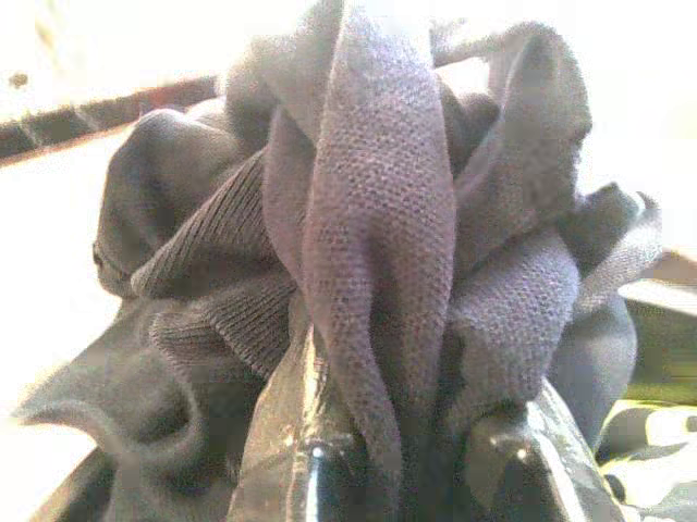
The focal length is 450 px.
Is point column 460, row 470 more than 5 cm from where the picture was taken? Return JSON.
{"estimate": true}

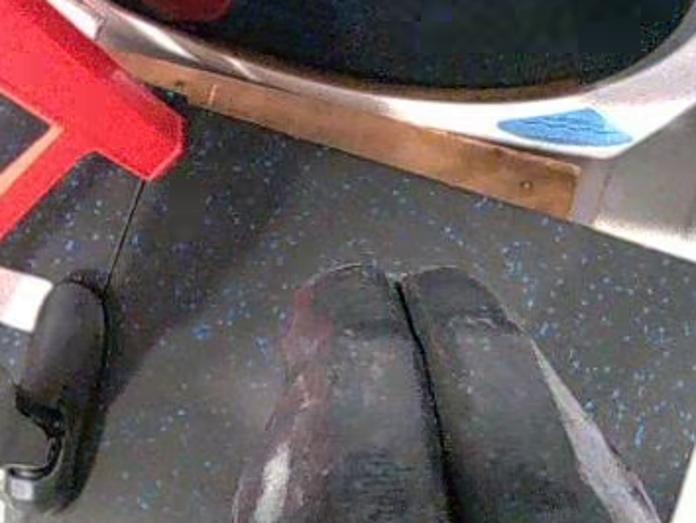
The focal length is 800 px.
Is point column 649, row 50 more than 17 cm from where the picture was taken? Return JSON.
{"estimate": true}

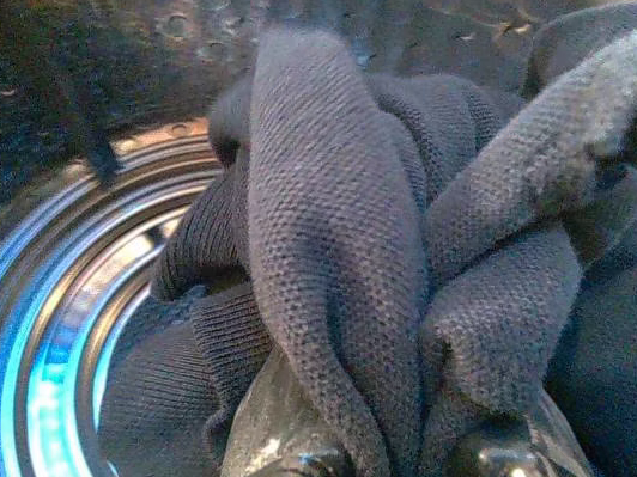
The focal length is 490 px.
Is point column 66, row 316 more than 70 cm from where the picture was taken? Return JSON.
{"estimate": false}

